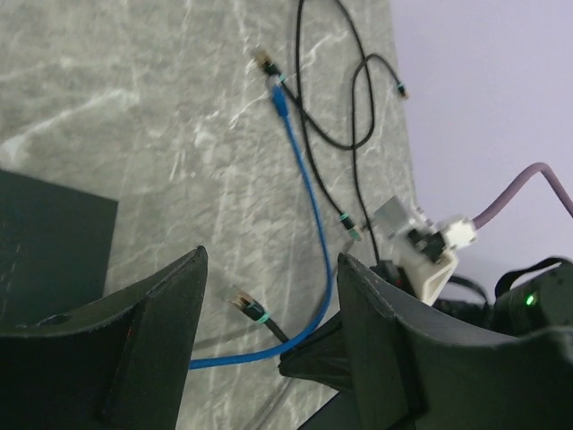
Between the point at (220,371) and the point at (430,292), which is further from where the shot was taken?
the point at (220,371)
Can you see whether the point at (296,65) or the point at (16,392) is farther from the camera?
the point at (296,65)
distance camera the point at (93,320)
7.5 centimeters
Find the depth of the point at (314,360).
29.1 centimeters
